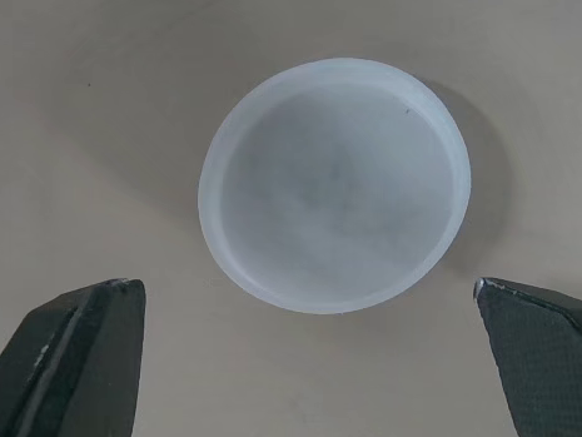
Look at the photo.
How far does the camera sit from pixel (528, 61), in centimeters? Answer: Along the camera's viewing axis, pixel (528, 61) is 12.5 cm out.
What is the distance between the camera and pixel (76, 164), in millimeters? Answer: The distance from the camera to pixel (76, 164) is 147 mm.
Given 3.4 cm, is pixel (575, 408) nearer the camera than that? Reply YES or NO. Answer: NO
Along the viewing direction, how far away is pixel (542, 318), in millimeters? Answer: Pixel (542, 318) lies at roughly 79 mm from the camera.
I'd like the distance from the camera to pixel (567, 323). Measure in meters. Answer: Measured from the camera, pixel (567, 323) is 0.074 m away.
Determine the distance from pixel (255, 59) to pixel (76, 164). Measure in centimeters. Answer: The actual distance between pixel (255, 59) and pixel (76, 164) is close to 6.2 cm.
